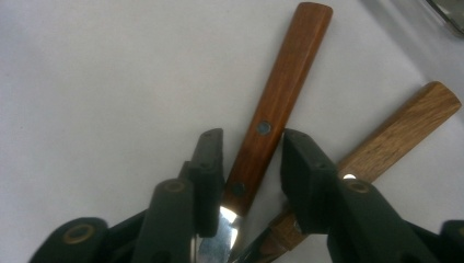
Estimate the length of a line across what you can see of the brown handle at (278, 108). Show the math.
True size ~ 1.4 cm
Edges: (259, 100), (289, 113)
Size in pixels = sqrt((289 - 259)**2 + (113 - 100)**2) = 33 px
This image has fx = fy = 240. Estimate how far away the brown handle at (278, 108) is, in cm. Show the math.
Distance = focal length * true size / size in pixels = 240 * 1.4 / 33 = 10.2 cm
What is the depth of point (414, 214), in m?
0.109
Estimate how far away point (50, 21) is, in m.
0.117
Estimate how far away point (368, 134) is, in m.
0.111
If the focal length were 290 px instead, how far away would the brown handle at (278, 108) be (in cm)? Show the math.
Distance = focal length * true size / size in pixels = 290 * 1.4 / 33 = 12.3 cm
